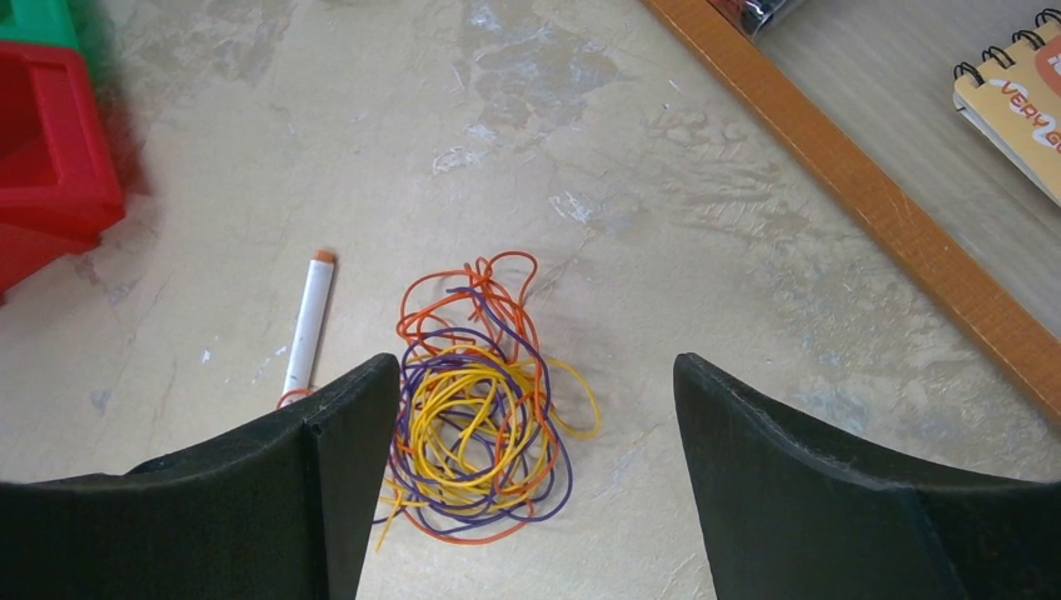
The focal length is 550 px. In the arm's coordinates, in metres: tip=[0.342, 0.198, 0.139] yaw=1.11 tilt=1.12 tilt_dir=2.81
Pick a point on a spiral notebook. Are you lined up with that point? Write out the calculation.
Spiral notebook: at (1020, 88)
Going straight down, the gripper lands at: (603, 390)
Gap right in the picture ≈ 0.179 m
Gap up in the picture ≈ 0.117 m
Picture right, in the arm's axes = (cos(yaw), sin(yaw)) = (cos(1.11), sin(1.11)) = (0.445, 0.896)
Picture up, in the arm's axes = (-sin(yaw), cos(yaw)) = (-0.896, 0.445)
Move = gap right × picture right + gap up × picture up = 0.179 × (0.445, 0.896) + 0.117 × (-0.896, 0.445) = (-0.025, 0.212) m
New position = tip + move = (0.342, 0.198) + (-0.025, 0.212) = (0.317, 0.410) m
Length of the move = √((-0.025)² + 0.212²) = 0.213 m
Lined up (within 0.02 m)? 0.213 ≥ 0.02, so no
